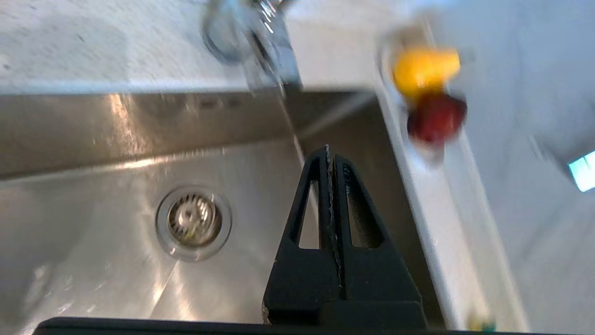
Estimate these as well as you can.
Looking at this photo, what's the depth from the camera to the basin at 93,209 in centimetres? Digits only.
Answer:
39.2
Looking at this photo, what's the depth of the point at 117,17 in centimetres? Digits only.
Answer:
24.9
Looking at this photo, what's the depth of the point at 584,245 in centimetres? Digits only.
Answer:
40.3
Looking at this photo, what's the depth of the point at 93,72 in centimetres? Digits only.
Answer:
22.8
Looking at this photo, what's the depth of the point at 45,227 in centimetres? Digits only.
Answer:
35.7
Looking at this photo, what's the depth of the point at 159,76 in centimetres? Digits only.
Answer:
26.0
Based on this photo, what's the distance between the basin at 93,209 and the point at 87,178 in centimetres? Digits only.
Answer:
4.2
